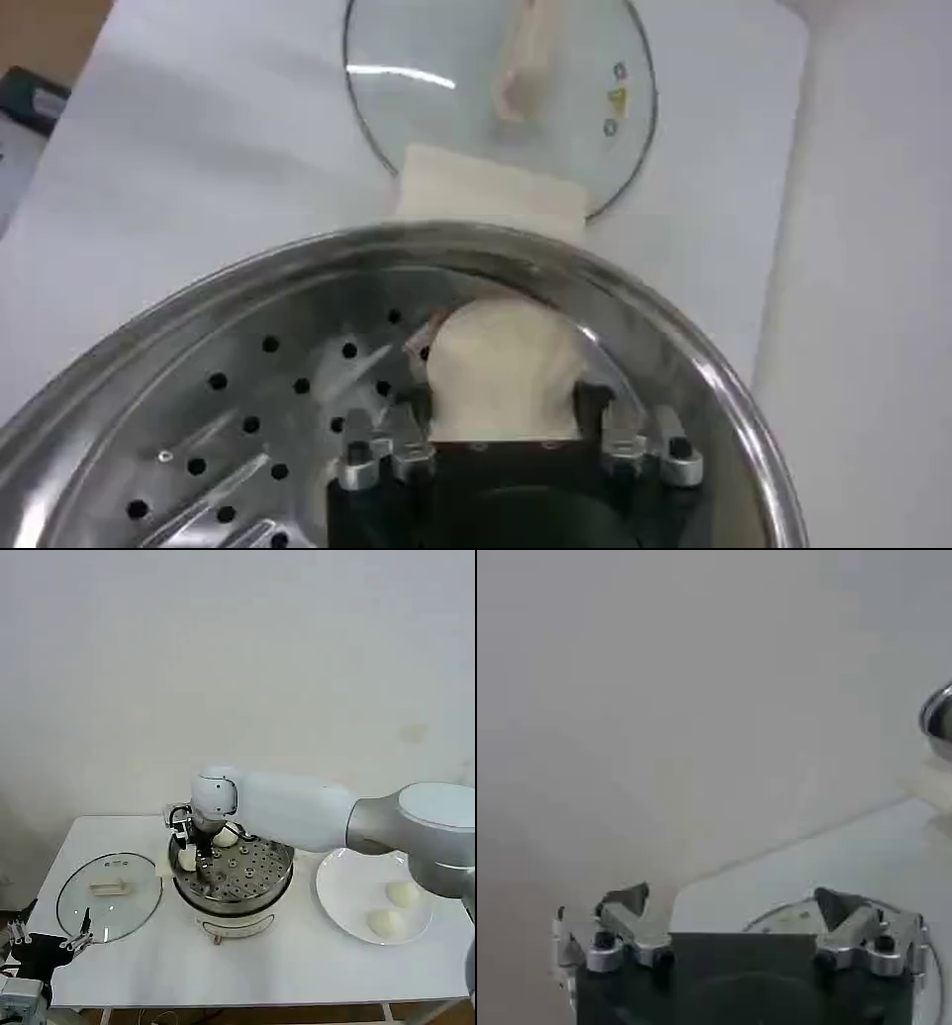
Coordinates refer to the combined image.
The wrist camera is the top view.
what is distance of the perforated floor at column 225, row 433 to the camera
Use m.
0.196 m
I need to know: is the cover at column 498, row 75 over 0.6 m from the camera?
no
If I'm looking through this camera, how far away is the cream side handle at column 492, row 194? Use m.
0.182 m
